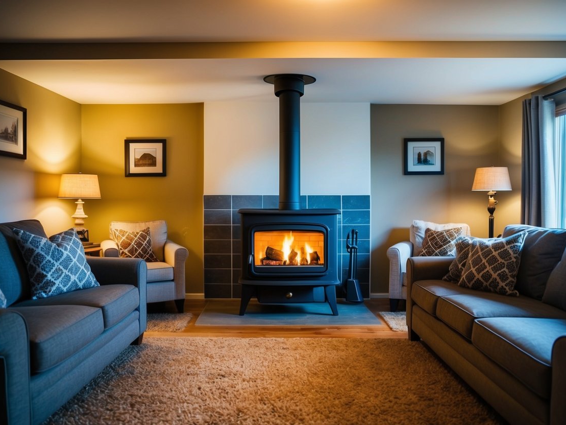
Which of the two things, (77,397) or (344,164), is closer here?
(77,397)

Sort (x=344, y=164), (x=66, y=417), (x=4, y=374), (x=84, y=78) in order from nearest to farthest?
(x=4, y=374) → (x=66, y=417) → (x=84, y=78) → (x=344, y=164)

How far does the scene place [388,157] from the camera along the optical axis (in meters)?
4.73

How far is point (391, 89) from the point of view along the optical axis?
13.4ft

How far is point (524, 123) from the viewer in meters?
4.01

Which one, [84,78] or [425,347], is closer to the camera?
[425,347]

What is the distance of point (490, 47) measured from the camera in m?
3.23

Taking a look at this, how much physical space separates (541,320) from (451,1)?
1903mm

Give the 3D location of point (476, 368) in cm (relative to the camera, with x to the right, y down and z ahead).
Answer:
(96, 77, 210)

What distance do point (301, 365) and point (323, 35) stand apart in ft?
7.64

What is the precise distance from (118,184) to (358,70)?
9.38 ft

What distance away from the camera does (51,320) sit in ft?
6.47

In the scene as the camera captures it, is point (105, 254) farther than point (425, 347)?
Yes

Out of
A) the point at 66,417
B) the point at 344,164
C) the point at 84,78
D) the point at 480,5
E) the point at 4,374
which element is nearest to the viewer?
the point at 4,374

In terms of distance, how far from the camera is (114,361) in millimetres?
2754

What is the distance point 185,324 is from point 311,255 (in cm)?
129

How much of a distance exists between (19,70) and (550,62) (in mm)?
4229

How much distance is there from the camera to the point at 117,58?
3258mm

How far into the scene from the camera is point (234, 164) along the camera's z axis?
15.0ft

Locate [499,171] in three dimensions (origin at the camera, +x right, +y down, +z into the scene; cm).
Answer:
(212, -40, 415)

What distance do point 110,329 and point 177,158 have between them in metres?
2.54

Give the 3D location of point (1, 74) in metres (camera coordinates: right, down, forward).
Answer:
(-2.29, -1.12, 3.49)

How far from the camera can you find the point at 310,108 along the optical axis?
182 inches
